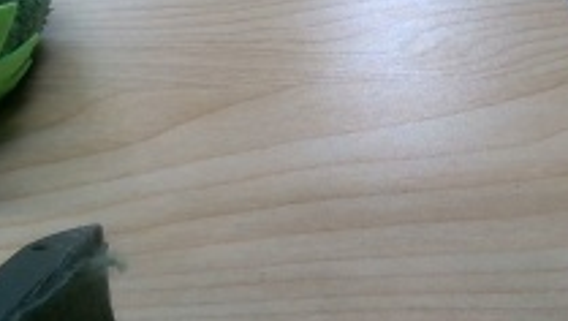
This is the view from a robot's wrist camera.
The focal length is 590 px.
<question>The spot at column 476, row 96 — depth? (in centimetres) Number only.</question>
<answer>16.6</answer>
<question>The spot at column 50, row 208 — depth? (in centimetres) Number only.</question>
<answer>15.6</answer>
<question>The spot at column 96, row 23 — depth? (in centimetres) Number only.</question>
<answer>21.4</answer>
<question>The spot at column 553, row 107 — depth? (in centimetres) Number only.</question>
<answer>16.0</answer>
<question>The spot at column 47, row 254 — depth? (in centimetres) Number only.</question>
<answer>8.3</answer>
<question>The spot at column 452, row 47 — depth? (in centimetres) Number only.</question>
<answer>18.2</answer>
